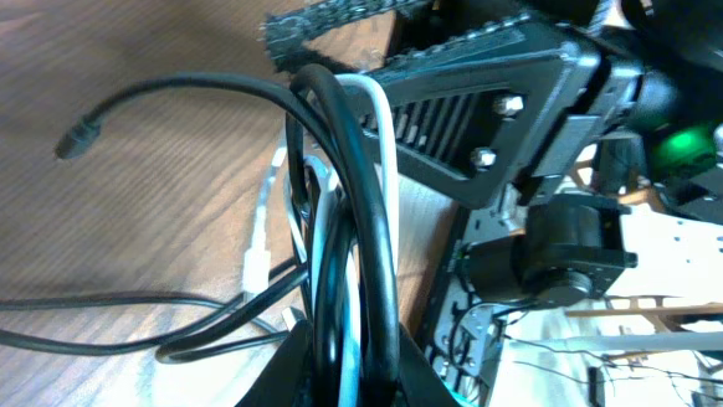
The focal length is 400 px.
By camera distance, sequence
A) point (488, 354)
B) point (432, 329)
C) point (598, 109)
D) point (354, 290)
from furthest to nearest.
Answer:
1. point (488, 354)
2. point (432, 329)
3. point (598, 109)
4. point (354, 290)

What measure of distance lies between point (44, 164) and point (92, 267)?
0.068m

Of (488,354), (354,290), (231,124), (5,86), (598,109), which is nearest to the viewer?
(354,290)

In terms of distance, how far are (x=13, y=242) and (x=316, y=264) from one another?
22.6 cm

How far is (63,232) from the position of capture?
0.762 ft

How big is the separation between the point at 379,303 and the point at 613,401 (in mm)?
2850

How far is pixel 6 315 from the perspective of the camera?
0.676 ft

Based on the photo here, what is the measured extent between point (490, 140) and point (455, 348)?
0.928 feet

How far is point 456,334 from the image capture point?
0.376 m

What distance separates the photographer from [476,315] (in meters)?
0.398

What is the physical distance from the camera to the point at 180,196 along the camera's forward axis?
28.3 centimetres

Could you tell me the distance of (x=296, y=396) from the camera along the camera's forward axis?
0.200 feet

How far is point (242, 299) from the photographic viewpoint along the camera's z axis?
28.9cm

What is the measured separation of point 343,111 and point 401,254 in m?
0.335

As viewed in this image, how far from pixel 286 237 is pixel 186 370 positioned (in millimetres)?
119

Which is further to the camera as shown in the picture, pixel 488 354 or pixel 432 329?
pixel 488 354

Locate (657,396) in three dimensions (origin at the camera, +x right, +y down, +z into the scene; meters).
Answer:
(1.887, 1.232, 2.581)

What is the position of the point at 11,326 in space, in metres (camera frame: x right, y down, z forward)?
(-0.184, 0.065, 0.206)

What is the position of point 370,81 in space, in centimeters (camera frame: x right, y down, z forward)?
(0.3, -3.5, 11.4)

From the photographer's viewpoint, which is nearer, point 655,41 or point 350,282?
point 350,282

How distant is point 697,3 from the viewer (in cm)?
15.4

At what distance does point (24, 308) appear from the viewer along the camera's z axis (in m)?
0.211

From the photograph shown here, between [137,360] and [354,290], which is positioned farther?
[137,360]
